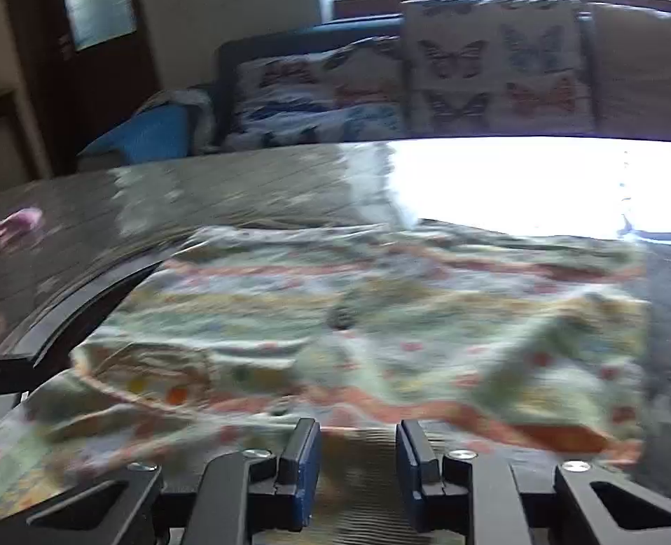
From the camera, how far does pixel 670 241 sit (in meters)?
0.306

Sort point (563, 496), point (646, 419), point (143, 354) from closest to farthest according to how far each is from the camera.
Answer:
point (563, 496)
point (646, 419)
point (143, 354)

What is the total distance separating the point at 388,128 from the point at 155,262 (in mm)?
1314

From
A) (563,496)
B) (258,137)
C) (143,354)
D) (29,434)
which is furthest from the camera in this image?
(258,137)

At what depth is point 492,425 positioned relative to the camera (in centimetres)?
19.8

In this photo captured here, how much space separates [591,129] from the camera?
1.490m

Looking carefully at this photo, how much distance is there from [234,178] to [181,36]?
1.798m

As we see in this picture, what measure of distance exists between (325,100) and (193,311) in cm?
149.8

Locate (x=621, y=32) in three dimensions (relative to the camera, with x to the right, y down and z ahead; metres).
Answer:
(0.916, -0.800, 1.380)

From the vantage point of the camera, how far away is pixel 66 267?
415 mm

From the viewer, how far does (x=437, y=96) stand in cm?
160.9

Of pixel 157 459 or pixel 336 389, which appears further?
pixel 336 389

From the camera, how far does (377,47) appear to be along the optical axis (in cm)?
165.7

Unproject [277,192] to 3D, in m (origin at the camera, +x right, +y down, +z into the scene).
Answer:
(-0.053, -0.074, 0.470)

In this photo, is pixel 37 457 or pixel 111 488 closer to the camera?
pixel 111 488

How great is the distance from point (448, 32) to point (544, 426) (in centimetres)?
162.6

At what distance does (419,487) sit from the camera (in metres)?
0.090

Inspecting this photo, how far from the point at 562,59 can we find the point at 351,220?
1.442 meters

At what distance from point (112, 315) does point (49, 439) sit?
0.122 meters

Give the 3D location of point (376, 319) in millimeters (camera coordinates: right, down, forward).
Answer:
(22, 25, 279)

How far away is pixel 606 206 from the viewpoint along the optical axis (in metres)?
0.361

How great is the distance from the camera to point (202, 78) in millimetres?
2045
